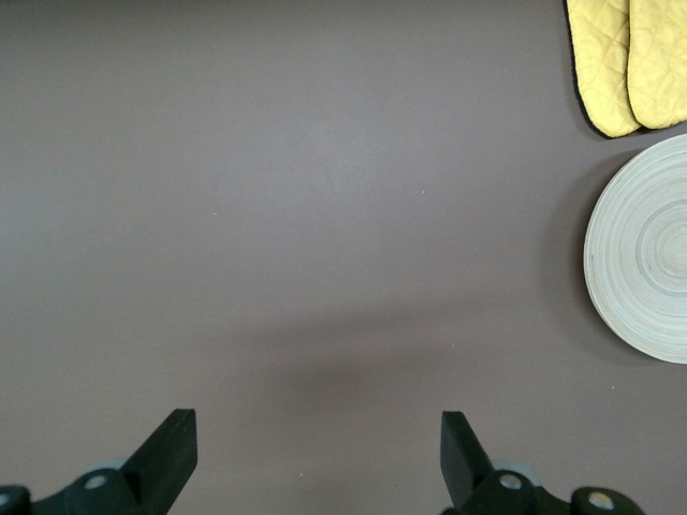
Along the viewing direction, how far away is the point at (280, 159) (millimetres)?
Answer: I'd estimate 549 mm.
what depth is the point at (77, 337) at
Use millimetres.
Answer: The depth is 571 mm.
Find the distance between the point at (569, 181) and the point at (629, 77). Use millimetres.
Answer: roughly 142 mm
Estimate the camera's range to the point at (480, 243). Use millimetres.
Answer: Approximately 560 mm.
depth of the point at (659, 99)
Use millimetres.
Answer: 523 mm, roughly.
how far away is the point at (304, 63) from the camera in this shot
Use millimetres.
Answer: Its depth is about 538 mm.
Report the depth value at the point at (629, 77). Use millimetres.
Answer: Maybe 519 mm.
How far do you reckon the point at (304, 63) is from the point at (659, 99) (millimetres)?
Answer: That's roughly 455 mm.
